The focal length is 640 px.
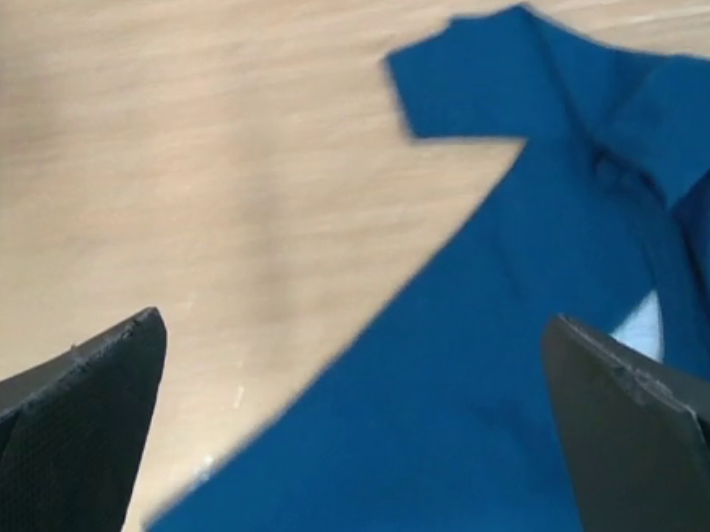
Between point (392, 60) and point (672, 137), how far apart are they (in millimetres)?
190

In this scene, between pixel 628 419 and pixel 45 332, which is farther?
pixel 45 332

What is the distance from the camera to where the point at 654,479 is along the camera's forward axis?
0.314ft

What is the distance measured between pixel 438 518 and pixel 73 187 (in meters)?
0.330

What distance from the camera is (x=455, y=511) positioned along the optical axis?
0.402 metres

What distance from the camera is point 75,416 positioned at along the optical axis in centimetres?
10.5

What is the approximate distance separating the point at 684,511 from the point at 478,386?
0.324 m

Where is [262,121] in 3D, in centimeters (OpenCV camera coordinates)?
(-6.4, -9.9, 43.5)

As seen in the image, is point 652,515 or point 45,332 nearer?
point 652,515

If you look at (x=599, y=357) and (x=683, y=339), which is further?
(x=683, y=339)

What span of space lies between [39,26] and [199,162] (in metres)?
0.158

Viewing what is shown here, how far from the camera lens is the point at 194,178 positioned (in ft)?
1.430

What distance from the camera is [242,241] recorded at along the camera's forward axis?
429mm

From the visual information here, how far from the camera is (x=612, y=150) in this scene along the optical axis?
41.0cm

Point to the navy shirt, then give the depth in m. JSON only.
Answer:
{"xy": [517, 297], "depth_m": 0.409}

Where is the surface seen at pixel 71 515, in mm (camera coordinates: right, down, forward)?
(-46, 41, 105)

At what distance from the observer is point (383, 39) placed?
0.432 m

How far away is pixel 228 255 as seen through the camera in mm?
430
